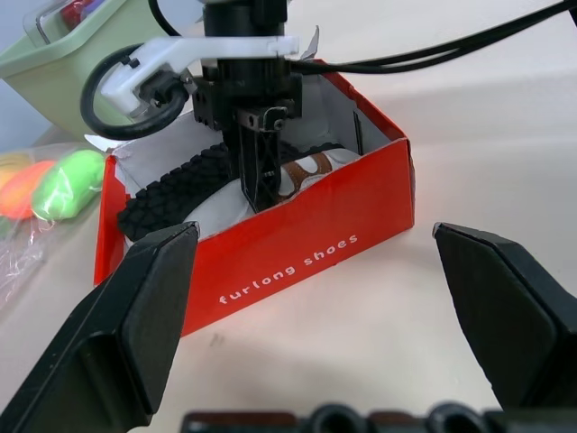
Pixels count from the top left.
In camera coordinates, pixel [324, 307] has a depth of 22.8 centimeters.
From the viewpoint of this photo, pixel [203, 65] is 20.0 centimeters away.
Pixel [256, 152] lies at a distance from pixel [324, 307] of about 10.6 centimeters.
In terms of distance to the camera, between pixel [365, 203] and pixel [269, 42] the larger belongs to pixel [365, 203].
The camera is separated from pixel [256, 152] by 21.6 centimeters.
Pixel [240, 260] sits 20.9 centimeters from the camera.
